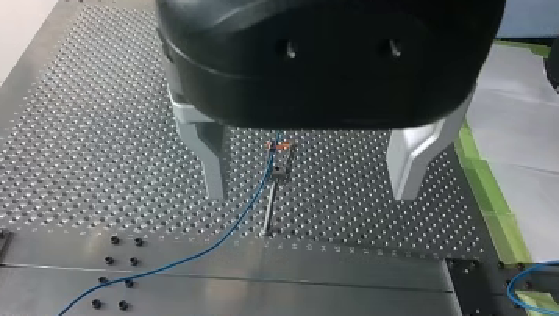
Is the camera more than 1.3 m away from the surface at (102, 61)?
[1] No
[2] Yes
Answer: 1
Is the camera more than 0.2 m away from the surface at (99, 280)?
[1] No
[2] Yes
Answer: 2
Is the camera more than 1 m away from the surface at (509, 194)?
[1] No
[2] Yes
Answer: 1
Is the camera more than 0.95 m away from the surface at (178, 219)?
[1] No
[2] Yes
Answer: 1
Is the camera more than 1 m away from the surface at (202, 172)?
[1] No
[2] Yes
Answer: 1
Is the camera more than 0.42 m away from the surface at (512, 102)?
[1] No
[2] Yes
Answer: 2
